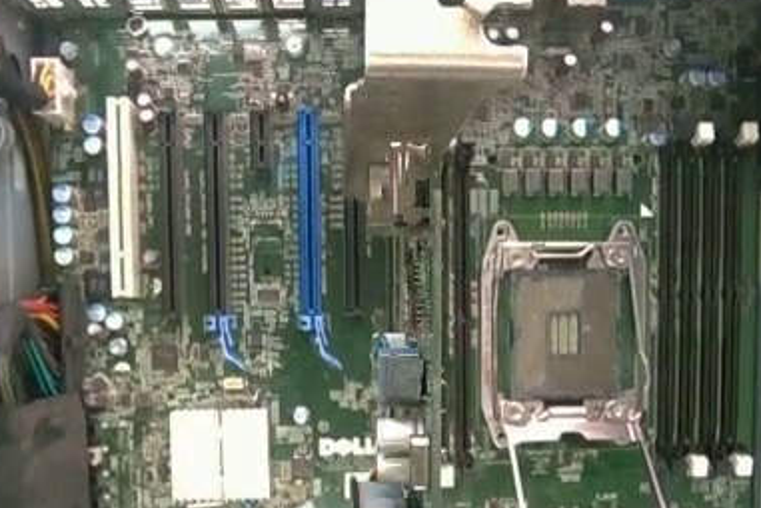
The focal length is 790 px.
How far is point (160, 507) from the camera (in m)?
0.36
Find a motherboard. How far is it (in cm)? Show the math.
Pixel: (578, 263)
Opposite edges: (87, 321), (754, 296)
Apparent size = √((754 − 87)² + (321 − 296)²) = 667 px
Physical size ≈ 30.3 cm
Distance = focal length × physical size ÷ apparent size = 790 × 30.3 ÷ 667 = 35.9 cm
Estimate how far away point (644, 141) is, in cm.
35.6
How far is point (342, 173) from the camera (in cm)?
35.2
